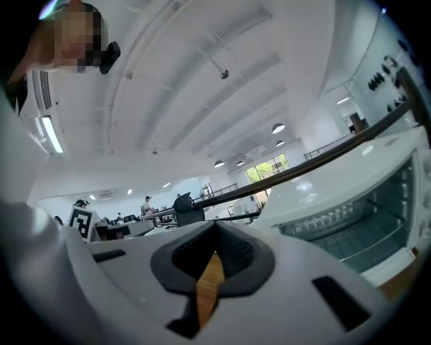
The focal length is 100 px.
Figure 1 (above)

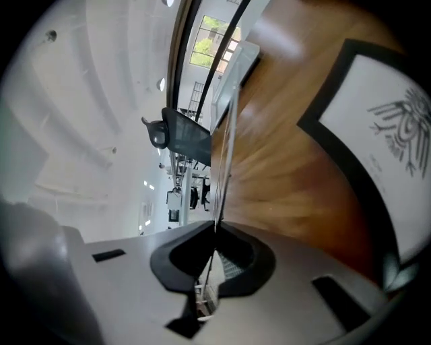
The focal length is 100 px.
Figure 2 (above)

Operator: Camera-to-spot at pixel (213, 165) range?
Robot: Roughly 0.36 m from the viewpoint.
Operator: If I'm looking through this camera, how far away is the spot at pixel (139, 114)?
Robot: That's 3.67 m.
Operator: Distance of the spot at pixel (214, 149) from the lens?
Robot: 0.37 m, roughly.
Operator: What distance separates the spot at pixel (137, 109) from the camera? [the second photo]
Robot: Close to 3.53 m.
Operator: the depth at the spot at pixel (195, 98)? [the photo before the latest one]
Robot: 2.68 m, roughly.
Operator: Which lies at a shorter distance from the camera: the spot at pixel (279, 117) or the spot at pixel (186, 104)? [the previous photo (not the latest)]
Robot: the spot at pixel (186, 104)
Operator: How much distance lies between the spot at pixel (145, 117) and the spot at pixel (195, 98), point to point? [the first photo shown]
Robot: Somewhere around 1.59 m.
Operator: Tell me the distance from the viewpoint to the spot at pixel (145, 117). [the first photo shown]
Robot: 2.50 m, roughly.
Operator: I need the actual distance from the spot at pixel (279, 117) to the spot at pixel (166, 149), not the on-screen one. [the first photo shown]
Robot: Best guess: 5.88 m.
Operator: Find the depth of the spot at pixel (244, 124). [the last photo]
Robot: Maybe 0.20 m.
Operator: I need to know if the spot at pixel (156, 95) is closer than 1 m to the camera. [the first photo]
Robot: No
